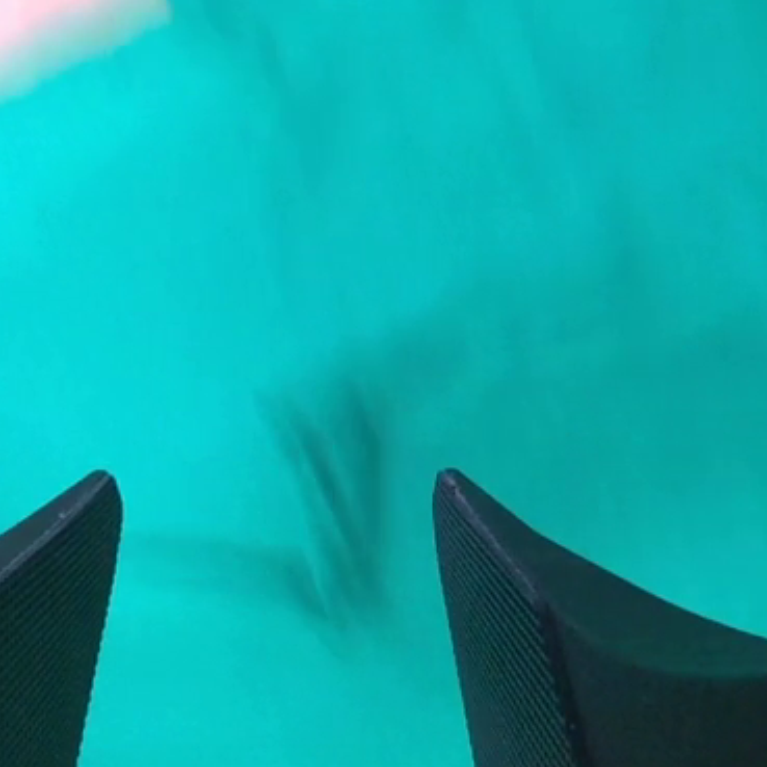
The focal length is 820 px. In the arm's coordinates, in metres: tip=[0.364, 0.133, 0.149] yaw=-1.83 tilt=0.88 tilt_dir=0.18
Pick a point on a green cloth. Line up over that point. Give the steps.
Green cloth: pixel (574, 175)
Going straight down, the gripper lands at: (470, 408)
Offset right in the image ≈ 0.032 m
Offset up in the image ≈ 0.071 m
Image right, in the arm's axes = (cos(yaw), sin(yaw)) = (cos(-1.83), sin(-1.83)) = (-0.256, -0.967)
Image up, in the arm's axes = (-sin(yaw), cos(yaw)) = (0.967, -0.256)
Move = offset right × image right + offset up × image up = 0.032 × (-0.256, -0.967) + 0.071 × (0.967, -0.256) = (0.060, -0.049) m
New position = tip + move = (0.364, 0.133) + (0.060, -0.049) = (0.424, 0.084) m
Length of the move = √(0.060² + (-0.049)²) = 0.077 m
Lined up to begin with (within 0.02 m)? 0.077 ≥ 0.02, so no
